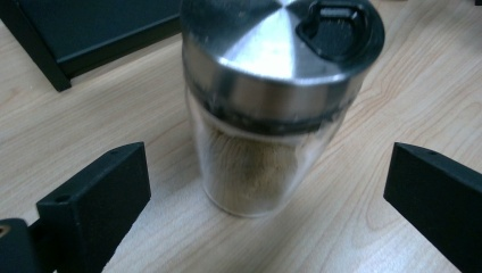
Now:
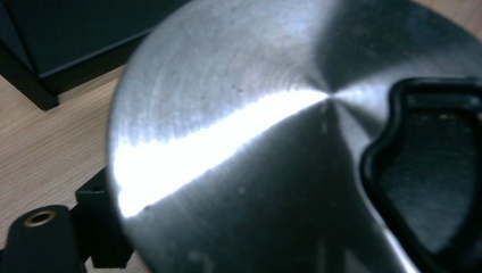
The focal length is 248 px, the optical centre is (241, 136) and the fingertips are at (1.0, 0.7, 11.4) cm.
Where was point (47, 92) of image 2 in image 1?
[63, 74]
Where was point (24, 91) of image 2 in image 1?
[45, 71]
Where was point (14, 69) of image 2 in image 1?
[39, 51]
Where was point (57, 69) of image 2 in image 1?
[72, 55]
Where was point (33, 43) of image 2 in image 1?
[48, 36]
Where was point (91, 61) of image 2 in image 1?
[101, 51]
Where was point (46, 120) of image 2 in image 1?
[60, 99]
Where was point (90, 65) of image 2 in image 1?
[100, 54]
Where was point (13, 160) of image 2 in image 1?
[31, 131]
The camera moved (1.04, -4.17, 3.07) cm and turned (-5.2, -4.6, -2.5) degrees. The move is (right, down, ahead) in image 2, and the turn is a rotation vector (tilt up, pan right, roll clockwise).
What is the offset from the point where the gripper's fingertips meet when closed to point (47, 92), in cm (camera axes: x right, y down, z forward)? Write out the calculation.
Match in image 1: (63, 74)
Lens distortion: small
Without the rotation = (63, 74) rotated by (5.2, 4.6, 2.5) degrees = (90, 46)
Parallax in y = 46 - 92 = -46 px
Pixels from centre = 46 - 136 = -90 px
Depth = (focal length * move down - pixels from centre * move ahead) / parallax = (248 * (-4.17) - (-90) * 3.07) / (-46) = (-1034.16 - (-276.3)) / (-46) = -757.86 / (-46) = 16.5 cm
Right of the camera: about -13.1 cm
Down from the camera: about -3.0 cm
Offset = (right, down, depth) - fingertips = (-13.1, -3.0, 16.5) - (1.0, 0.7, 11.4) = (-14.1, -3.7, 5.1) cm
If I closed now, would that point be between the fingertips? no
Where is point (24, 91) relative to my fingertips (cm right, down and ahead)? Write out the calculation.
Match in image 1: (45, 71)
Lens distortion: small
Without the rotation = (45, 71) rotated by (5.2, 4.6, 2.5) degrees = (74, 43)
Parallax in x = 74 - 24 = 50 px
Pixels from centre = 74 - 241 = -167 px
Depth = (focal length * move right - pixels from centre * move ahead) / parallax = (248 * 1.04 - (-167) * 3.07) / 50 = (257.92 - (-512.69)) / 50 = 770.61 / 50 = 15.4 cm
Right of the camera = (x - centre x) * depth / focal length = (24 - 241) * 15.4 / 248 = -13.5 cm
Down from the camera = (y - centre y) * depth / focal length = (91 - 136) * 15.4 / 248 = -2.8 cm
Offset = (right, down, depth) - fingertips = (-13.5, -2.8, 15.4) - (1.0, 0.7, 11.4) = (-14.5, -3.5, 4.0) cm
If I closed now, would that point be between the fingertips? no
